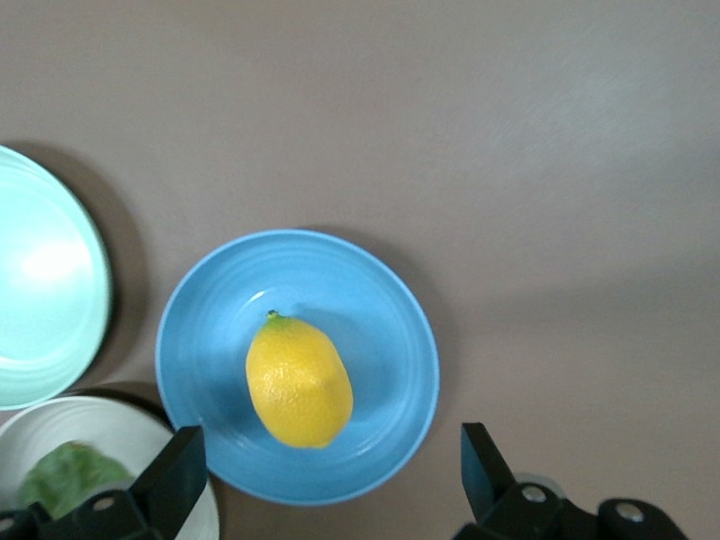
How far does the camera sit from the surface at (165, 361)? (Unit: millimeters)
302 millimeters

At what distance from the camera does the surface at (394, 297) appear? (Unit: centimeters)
29.5 centimeters

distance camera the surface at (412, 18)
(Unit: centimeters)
28.2 centimeters

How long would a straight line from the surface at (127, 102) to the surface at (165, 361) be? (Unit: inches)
7.4 inches

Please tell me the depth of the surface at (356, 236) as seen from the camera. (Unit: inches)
12.1 inches

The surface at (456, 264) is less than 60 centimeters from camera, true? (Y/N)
Y

